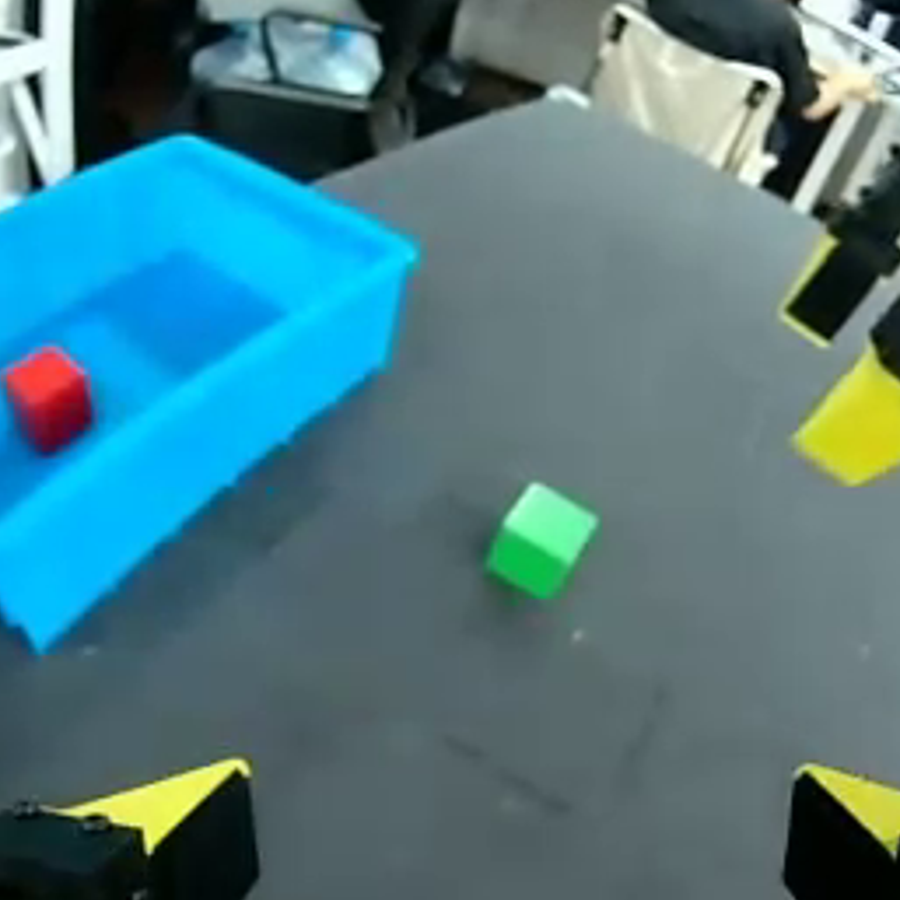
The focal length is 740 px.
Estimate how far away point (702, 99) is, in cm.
154.4
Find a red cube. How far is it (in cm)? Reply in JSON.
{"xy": [50, 397], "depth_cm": 25.3}
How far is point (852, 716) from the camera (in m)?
0.304
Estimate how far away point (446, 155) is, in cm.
55.4
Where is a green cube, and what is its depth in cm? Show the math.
Pixel: (548, 530)
Opposite edges: (516, 583), (564, 498)
Size in the image = √((564 - 516)² + (583 - 498)²) = 98 px
Physical size ≈ 3.9 cm
Distance from the camera = focal length × physical size / size in the image = 740 × 3.9 / 98 = 29.4 cm
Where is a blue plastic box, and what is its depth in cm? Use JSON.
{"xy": [222, 302], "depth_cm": 35.8}
